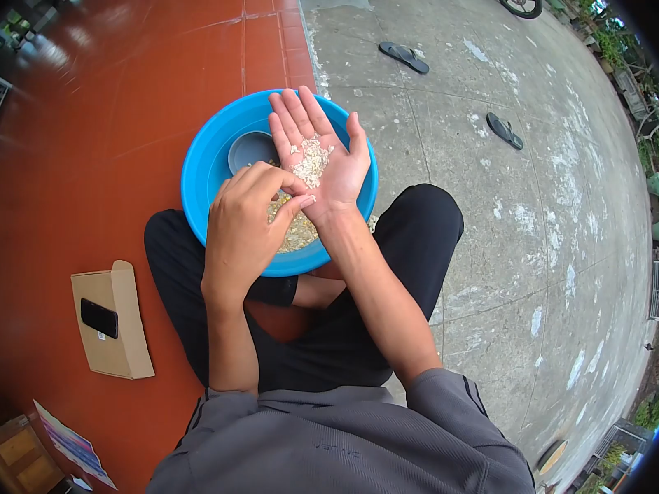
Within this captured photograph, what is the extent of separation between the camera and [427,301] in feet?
1.226

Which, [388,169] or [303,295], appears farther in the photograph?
[388,169]

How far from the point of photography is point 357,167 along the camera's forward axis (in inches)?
11.10

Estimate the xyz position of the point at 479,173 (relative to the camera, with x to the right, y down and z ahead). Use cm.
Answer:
(67.2, -32.9, 95.2)

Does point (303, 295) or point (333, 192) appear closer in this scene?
point (333, 192)

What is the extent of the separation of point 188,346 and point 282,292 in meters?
0.239

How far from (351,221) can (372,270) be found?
0.066m

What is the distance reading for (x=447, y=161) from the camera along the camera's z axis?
36.81 inches

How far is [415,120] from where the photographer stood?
93.0 centimetres

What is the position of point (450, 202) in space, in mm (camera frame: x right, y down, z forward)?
(196, -72, 373)

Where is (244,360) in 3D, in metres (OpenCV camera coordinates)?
(-0.119, 0.162, 0.320)

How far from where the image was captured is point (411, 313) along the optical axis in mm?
328

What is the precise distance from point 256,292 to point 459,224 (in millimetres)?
424

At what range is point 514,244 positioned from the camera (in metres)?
0.969

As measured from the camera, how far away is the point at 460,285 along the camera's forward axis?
0.926 metres

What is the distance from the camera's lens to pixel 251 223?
22.8cm

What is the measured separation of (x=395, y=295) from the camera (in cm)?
32.4

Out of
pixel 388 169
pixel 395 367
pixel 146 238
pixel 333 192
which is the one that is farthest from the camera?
pixel 388 169

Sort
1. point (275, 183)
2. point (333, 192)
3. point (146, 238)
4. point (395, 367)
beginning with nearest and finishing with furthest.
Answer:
point (275, 183) → point (333, 192) → point (395, 367) → point (146, 238)

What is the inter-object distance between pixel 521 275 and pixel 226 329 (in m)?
1.282

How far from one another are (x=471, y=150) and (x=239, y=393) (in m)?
1.195

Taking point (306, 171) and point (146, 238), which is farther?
point (146, 238)

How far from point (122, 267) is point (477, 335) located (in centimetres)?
132.3
